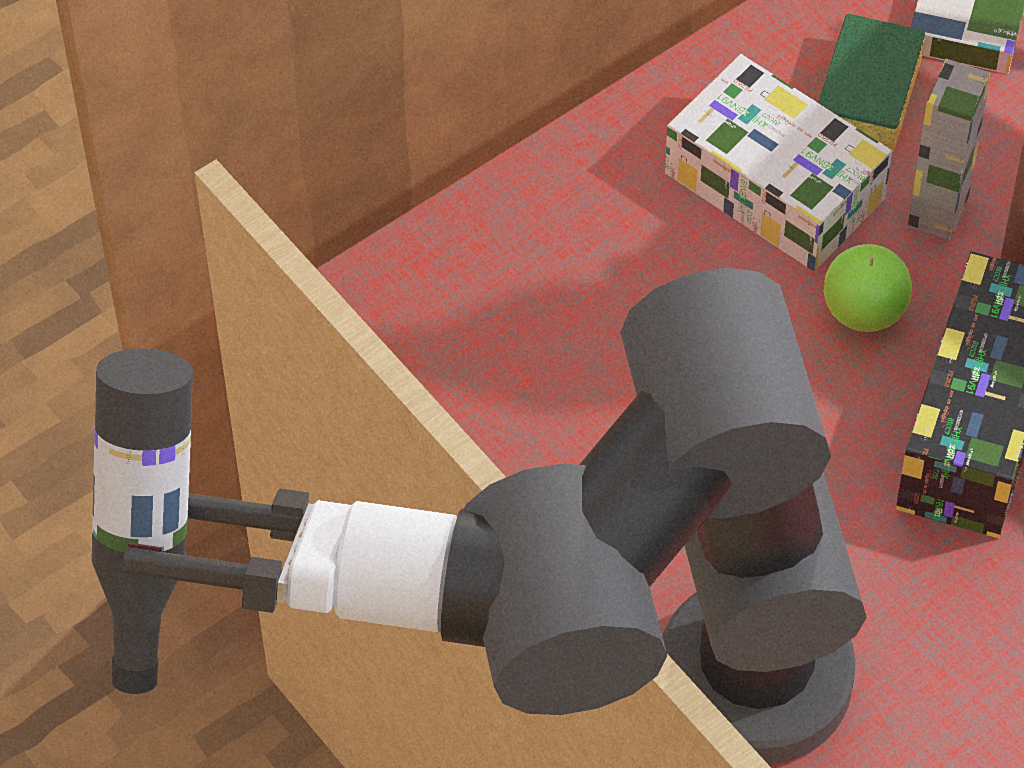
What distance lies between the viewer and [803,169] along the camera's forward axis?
2662mm

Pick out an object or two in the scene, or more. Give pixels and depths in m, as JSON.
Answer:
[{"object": "box", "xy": [972, 406], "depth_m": 2.514}]

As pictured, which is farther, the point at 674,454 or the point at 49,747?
the point at 49,747

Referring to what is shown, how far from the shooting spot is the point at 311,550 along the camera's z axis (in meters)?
2.102

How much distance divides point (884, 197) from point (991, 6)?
20.5cm

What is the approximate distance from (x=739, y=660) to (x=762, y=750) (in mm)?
125

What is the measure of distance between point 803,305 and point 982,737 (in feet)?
1.317

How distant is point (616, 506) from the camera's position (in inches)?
82.13

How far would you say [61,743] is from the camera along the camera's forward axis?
10.293 feet

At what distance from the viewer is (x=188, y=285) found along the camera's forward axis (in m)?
2.925

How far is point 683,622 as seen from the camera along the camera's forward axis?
8.119 ft

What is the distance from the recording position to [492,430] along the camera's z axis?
260.9 centimetres

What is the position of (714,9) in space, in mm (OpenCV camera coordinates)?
(192, -356, 3184)

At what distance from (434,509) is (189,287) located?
54.1 centimetres

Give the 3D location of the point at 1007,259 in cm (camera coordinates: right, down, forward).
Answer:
(39.6, -10.0, 268.0)

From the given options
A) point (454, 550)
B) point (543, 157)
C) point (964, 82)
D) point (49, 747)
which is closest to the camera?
point (454, 550)

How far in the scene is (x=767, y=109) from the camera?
8.844 feet

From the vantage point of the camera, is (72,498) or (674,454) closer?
(674,454)
